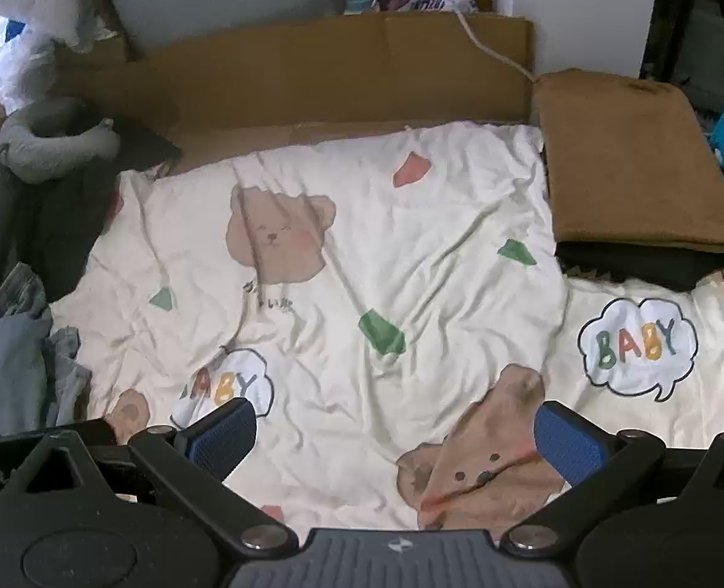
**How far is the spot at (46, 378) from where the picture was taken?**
~57.9 centimetres

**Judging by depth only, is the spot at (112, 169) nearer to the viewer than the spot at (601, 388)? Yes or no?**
no

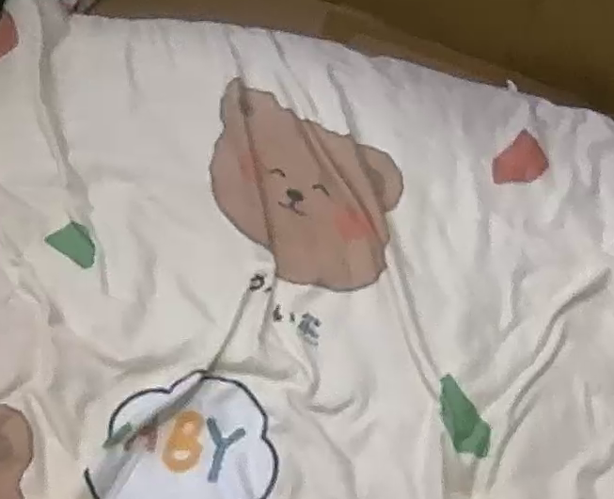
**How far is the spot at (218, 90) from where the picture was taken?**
~67.4 centimetres

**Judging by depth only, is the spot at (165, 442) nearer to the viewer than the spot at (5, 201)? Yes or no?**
yes

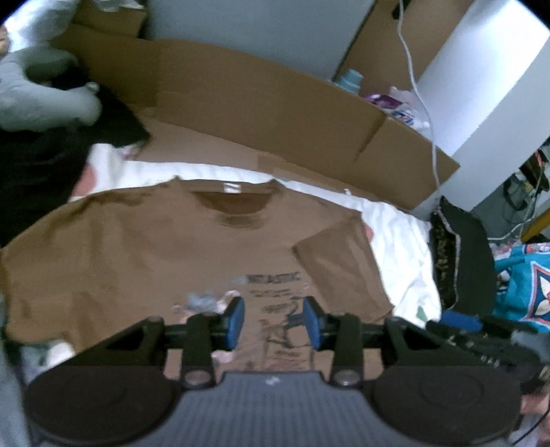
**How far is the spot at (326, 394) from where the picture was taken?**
~5.1 centimetres

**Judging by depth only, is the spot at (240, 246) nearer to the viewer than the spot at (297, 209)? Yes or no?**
yes

